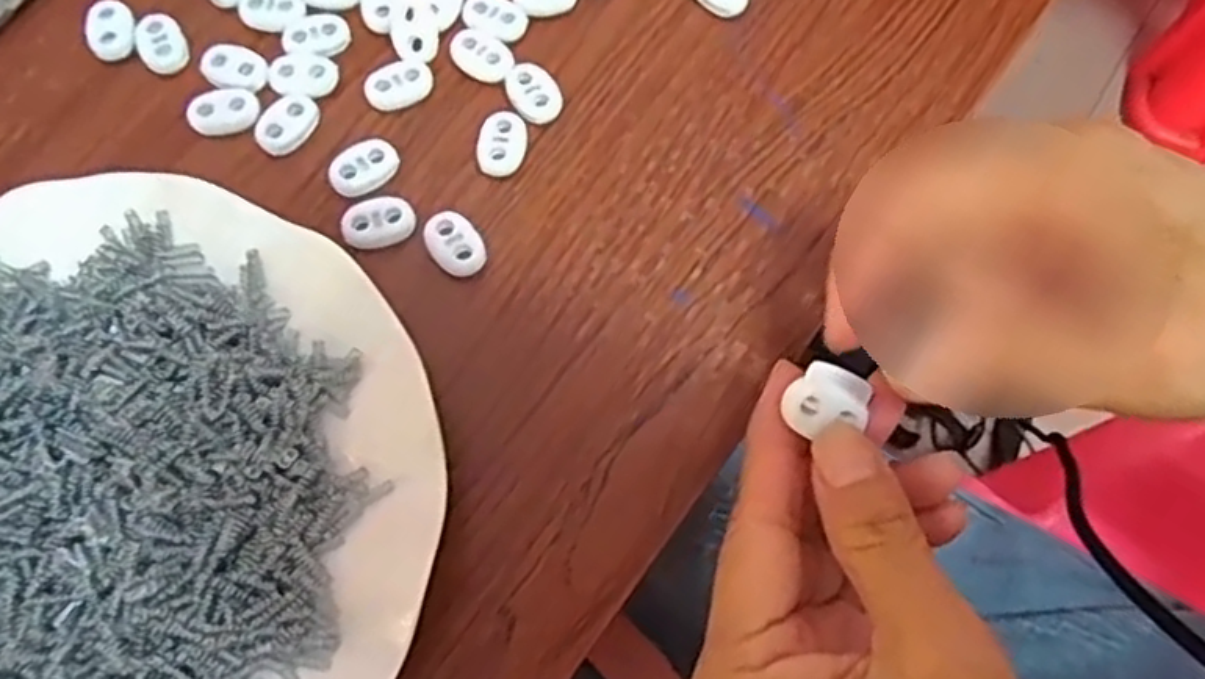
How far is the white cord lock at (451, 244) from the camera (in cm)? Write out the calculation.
Edge pixels: (433, 215), (476, 274)
Physical span ≈ 2.3 cm
Apparent span = √((476 - 433)² + (274 - 215)²) = 73 px
Focal length ≈ 940 px
Depth = focal length × physical span / apparent span = 940 × 2.3 / 73 = 29.6 cm
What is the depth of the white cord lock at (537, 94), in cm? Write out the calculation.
Edge pixels: (512, 68), (555, 119)
Physical span ≈ 2.2 cm
Apparent span = √((555 - 512)² + (119 - 68)²) = 67 px
Depth = focal length × physical span / apparent span = 940 × 2.2 / 67 = 30.9 cm
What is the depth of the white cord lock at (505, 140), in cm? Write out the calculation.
Edge pixels: (503, 110), (503, 178)
Physical span ≈ 2.2 cm
Apparent span = 178 - 110 = 68 px
Depth = focal length × physical span / apparent span = 940 × 2.2 / 68 = 30.4 cm
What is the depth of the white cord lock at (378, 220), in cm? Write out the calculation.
Edge pixels: (339, 224), (417, 224)
Physical span ≈ 2.4 cm
Apparent span = 417 - 339 = 78 px
Depth = focal length × physical span / apparent span = 940 × 2.4 / 78 = 28.9 cm
